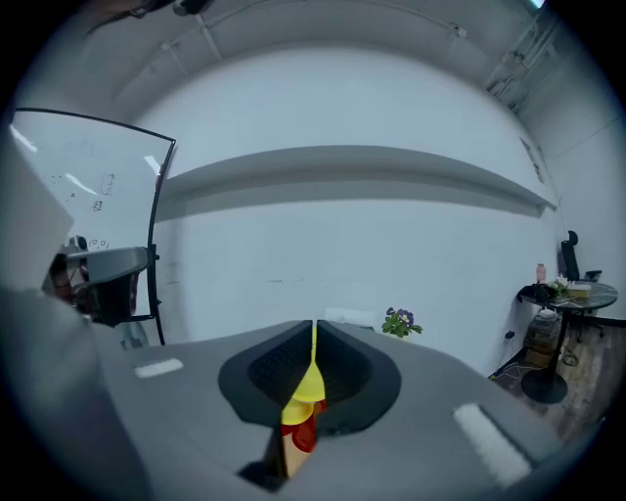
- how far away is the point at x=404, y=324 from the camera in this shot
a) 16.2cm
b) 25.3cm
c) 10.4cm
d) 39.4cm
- d) 39.4cm
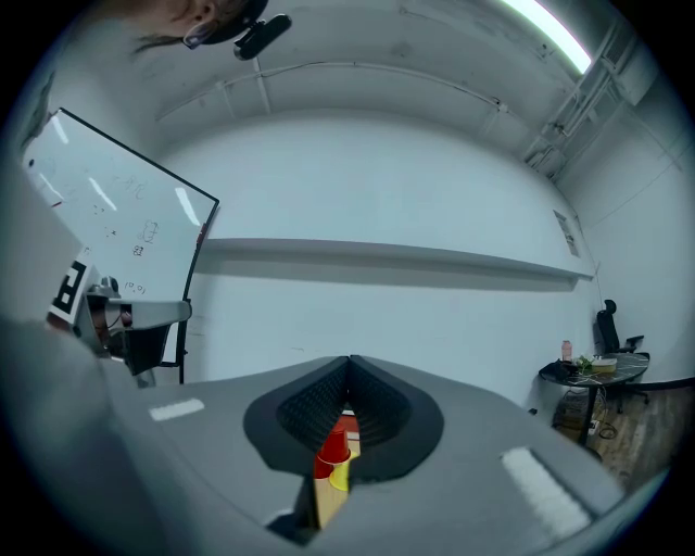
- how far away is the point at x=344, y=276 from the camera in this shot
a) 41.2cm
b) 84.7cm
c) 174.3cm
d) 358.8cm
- b) 84.7cm
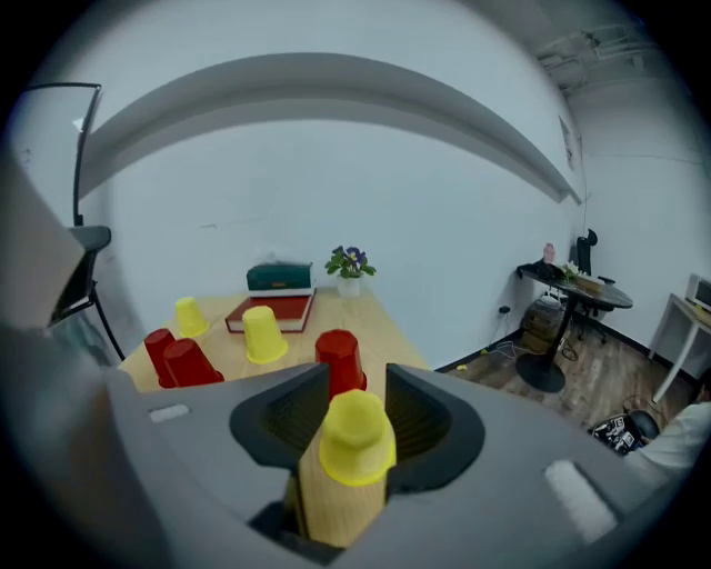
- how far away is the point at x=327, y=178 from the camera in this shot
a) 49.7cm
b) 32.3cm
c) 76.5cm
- a) 49.7cm
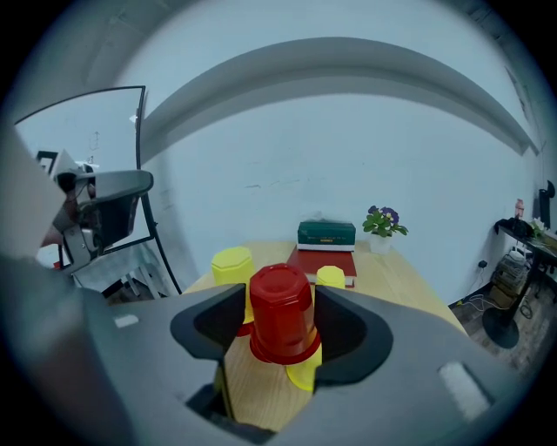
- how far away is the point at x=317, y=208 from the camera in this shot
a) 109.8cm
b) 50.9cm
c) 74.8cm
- b) 50.9cm
